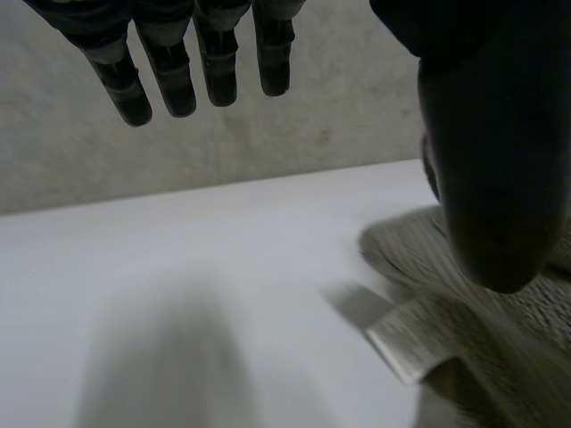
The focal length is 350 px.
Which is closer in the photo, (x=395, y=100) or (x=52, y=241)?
(x=52, y=241)

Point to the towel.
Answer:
(473, 339)

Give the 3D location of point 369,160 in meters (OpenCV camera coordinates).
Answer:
(0.181, -0.124, 0.759)

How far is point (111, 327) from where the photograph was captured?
307 millimetres

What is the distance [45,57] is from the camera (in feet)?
1.621

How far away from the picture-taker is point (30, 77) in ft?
1.623

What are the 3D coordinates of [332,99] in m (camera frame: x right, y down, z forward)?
(0.090, -0.230, 0.684)

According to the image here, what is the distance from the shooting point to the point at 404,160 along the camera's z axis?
0.793 m

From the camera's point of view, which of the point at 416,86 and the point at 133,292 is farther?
the point at 416,86

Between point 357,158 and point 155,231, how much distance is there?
1.485 feet

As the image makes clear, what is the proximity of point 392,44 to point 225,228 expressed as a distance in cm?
51.8

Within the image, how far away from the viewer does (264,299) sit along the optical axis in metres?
0.338

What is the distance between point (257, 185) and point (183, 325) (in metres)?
0.377

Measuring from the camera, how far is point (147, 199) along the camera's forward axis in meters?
0.588

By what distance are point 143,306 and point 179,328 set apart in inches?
2.02

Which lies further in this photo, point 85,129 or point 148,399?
point 85,129

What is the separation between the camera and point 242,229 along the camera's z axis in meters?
0.464

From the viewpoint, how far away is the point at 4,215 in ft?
1.740
